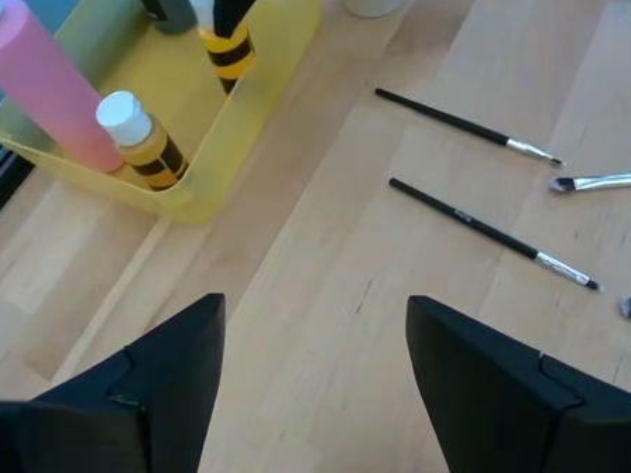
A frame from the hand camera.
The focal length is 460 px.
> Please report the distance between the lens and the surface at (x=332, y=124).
36.1 centimetres from the camera.
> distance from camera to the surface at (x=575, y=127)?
33.1 centimetres.
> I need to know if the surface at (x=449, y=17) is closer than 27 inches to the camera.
yes
